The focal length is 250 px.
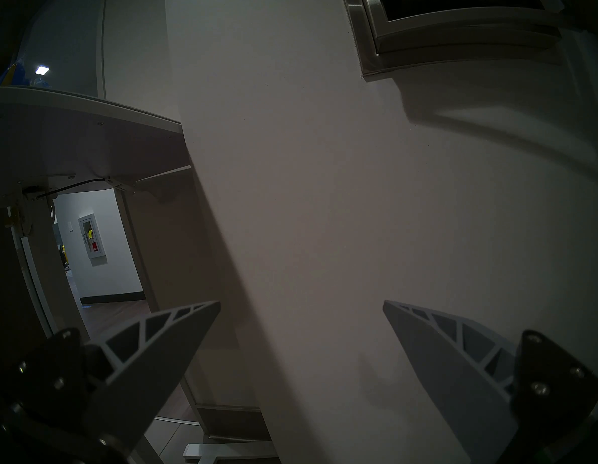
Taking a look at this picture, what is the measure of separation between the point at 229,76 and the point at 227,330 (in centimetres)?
69.5

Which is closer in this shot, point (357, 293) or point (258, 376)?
point (357, 293)

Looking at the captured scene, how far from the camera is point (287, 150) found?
1.149 feet

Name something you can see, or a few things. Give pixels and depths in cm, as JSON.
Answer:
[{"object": "doorway", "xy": [95, 248], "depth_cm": 274.6}]

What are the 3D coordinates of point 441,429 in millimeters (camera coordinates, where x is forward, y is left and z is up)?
(394, -280, -386)

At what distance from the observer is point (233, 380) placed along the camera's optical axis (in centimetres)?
79.1

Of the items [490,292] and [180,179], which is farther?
[180,179]

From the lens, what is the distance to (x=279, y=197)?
1.197 feet

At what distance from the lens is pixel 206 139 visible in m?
0.366

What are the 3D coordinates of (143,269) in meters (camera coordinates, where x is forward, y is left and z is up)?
(0.762, 0.514, -0.121)

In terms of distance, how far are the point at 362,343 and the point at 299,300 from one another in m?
0.127

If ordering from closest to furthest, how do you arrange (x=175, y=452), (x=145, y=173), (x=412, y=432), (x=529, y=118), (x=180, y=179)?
(x=529, y=118), (x=412, y=432), (x=145, y=173), (x=180, y=179), (x=175, y=452)

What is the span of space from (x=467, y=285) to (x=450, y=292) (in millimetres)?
28

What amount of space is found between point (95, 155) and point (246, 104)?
0.267 m

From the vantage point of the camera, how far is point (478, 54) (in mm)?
277

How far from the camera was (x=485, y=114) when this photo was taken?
0.971ft

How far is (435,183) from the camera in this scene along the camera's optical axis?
326 mm

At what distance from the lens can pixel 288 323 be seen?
0.401m
